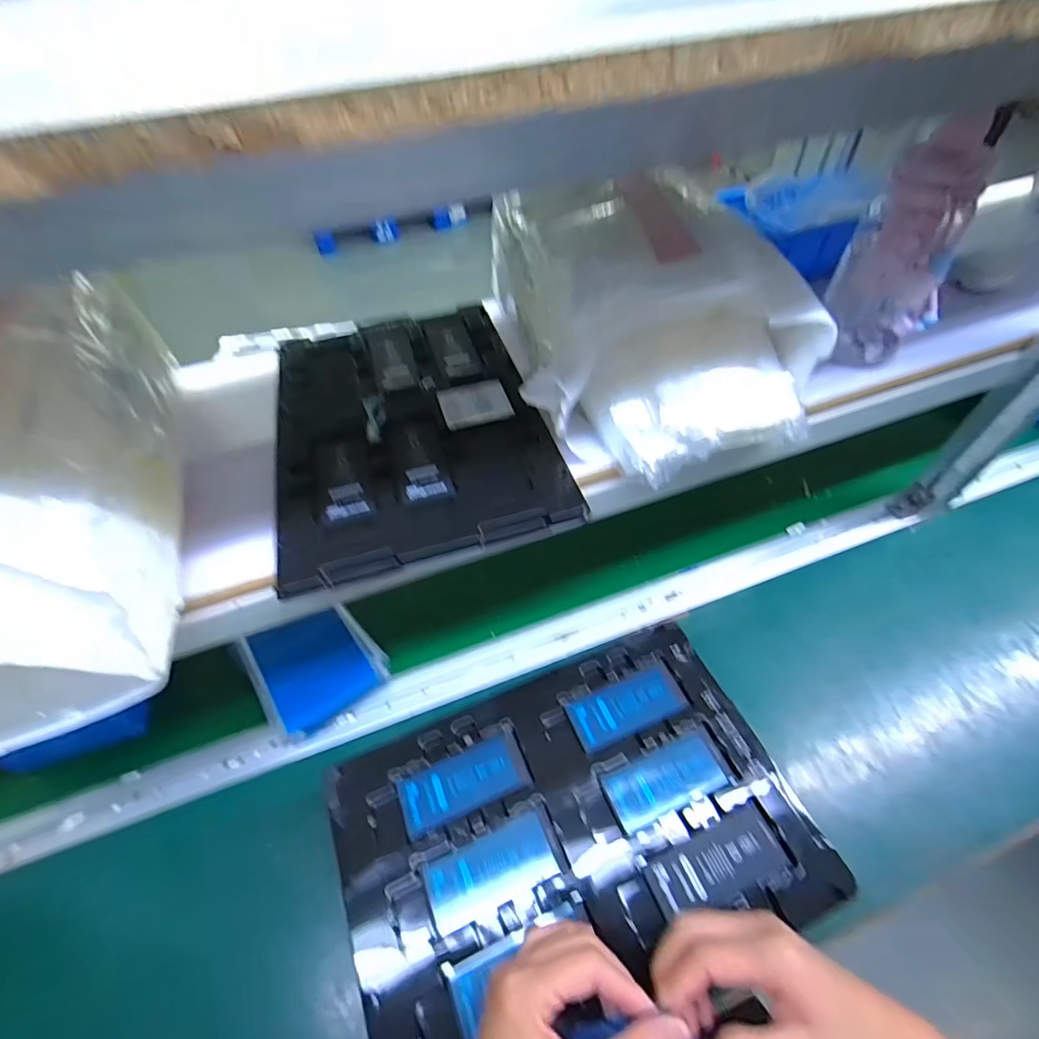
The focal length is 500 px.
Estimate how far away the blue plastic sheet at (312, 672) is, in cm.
52.0
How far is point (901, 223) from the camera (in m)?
0.39
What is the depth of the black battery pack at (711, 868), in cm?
36.7
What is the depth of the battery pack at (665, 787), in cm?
40.3
